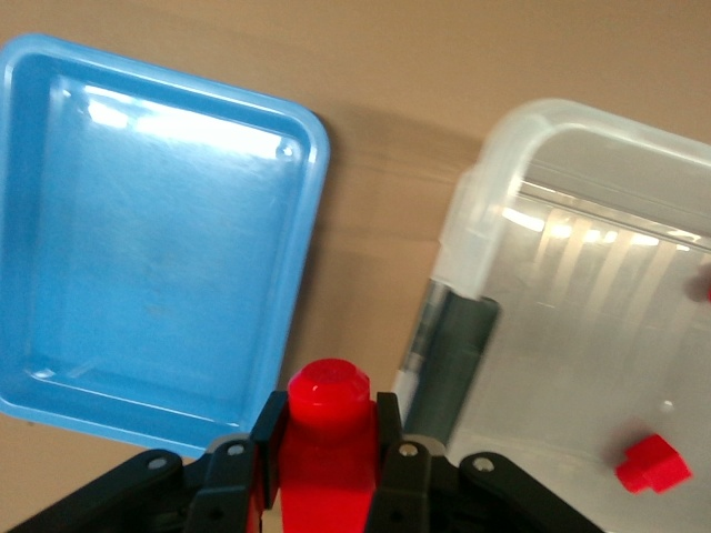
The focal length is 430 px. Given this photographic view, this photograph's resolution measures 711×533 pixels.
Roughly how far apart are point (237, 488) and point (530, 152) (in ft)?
0.62

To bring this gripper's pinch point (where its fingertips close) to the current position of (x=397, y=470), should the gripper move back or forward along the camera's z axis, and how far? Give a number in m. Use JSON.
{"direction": "back", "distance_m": 0.056}

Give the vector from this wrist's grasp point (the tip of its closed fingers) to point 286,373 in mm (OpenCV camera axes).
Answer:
(-59, 36, 248)

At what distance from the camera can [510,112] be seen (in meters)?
0.36

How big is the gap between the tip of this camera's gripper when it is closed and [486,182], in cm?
13.9

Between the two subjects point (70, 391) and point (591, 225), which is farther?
point (70, 391)

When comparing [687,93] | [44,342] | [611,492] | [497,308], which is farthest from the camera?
[611,492]

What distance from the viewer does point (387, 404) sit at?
148mm

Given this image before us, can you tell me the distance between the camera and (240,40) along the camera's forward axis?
0.34 meters

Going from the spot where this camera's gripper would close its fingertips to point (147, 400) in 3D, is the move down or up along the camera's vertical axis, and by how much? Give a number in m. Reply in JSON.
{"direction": "down", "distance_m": 0.064}

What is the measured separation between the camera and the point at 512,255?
38.4 centimetres

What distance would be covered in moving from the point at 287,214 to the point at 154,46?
17.1 centimetres

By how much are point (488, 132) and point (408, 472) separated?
0.32 m

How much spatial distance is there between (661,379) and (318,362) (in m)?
0.41

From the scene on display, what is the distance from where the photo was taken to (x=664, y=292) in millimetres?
392

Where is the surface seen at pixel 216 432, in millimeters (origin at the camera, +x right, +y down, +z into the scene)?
(-139, 157, 416)

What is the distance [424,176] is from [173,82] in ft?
0.70

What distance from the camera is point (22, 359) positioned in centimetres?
40.4

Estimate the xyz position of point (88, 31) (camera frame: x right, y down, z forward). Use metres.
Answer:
(-0.218, -0.193, 0.344)

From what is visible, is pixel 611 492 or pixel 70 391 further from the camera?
pixel 611 492

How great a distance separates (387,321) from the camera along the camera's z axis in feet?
1.31

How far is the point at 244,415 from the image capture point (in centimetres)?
41.8

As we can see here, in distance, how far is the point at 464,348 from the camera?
223 mm

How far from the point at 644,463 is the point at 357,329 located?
0.993ft

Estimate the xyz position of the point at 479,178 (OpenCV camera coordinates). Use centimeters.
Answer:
(6.2, -4.8, 22.2)

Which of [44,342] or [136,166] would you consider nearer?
[136,166]

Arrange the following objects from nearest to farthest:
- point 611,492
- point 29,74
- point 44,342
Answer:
point 29,74 → point 44,342 → point 611,492
